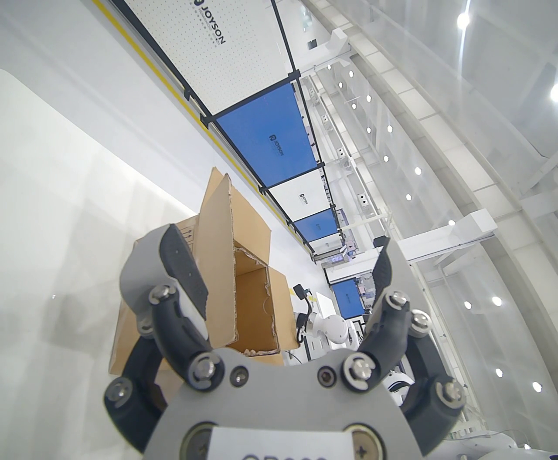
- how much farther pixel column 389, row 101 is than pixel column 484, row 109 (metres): 2.1
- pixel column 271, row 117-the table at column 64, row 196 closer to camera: table at column 64, row 196
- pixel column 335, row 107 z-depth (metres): 7.9
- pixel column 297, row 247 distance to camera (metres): 4.6
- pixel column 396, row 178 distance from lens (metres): 7.1
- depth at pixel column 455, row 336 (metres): 5.6
